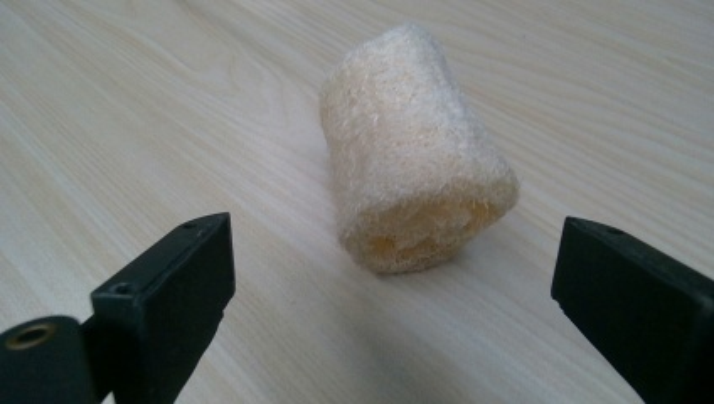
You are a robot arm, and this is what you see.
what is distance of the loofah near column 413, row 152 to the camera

About 0.112 m

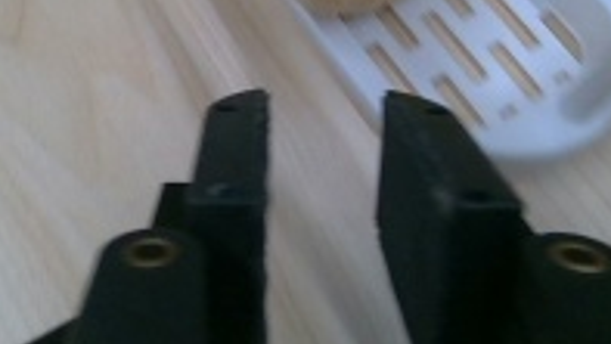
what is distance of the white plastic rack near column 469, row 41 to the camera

About 0.174 m

